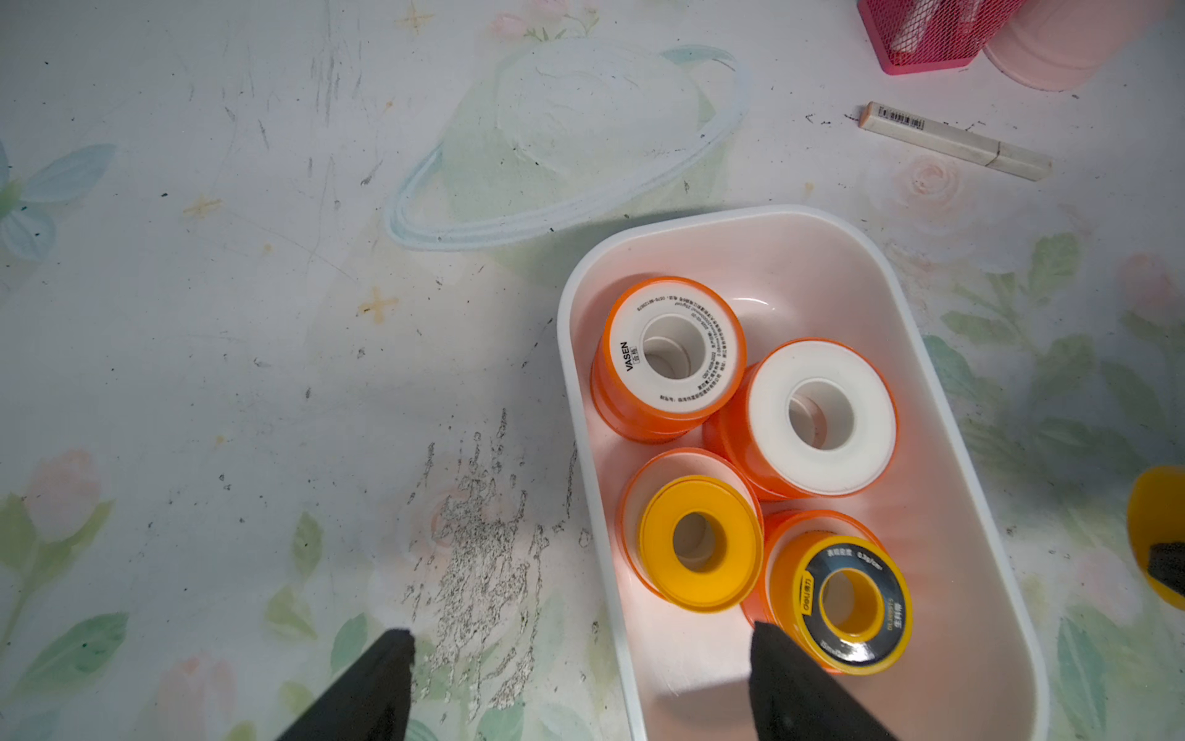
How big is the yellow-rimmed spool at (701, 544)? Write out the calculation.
Physical size ≈ 5.8 cm
Endpoints: (638, 544), (762, 544)
Apparent size = 762 − 638 = 124 px
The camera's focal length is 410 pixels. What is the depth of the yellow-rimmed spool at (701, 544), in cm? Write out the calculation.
Depth = focal length × physical size ÷ apparent size = 410 × 5.8 ÷ 124 = 19.2 cm
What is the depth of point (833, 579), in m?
0.20
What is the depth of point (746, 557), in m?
0.19
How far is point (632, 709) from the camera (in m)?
0.16
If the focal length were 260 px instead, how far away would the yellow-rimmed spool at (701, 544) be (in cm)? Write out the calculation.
Depth = focal length × physical size ÷ apparent size = 260 × 5.8 ÷ 124 = 12.2 cm
